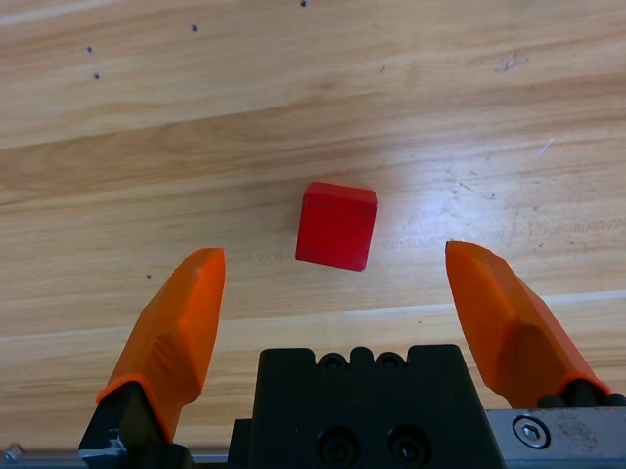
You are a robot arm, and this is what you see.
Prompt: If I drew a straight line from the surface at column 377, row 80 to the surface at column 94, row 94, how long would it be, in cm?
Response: 17.9 cm.

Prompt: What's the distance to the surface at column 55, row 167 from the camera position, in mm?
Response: 262 mm.

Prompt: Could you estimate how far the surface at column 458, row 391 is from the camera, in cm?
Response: 6.1 cm.

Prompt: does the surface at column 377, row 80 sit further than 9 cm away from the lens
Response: Yes.

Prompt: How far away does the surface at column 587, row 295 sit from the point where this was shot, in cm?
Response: 24.6 cm.

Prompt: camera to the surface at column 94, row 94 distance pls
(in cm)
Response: 24.5 cm.

